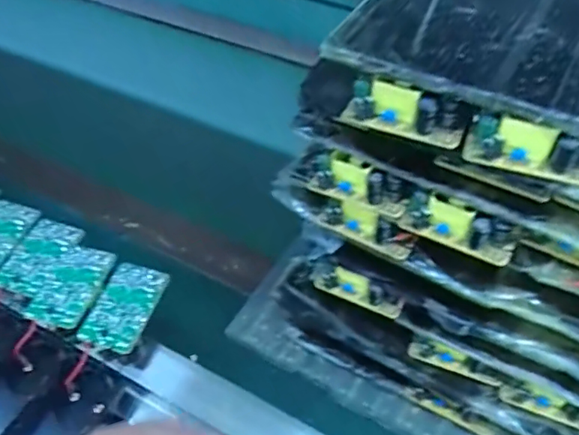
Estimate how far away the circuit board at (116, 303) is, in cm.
37.4
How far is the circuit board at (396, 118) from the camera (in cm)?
29.2
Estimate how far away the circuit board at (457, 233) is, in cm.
31.6
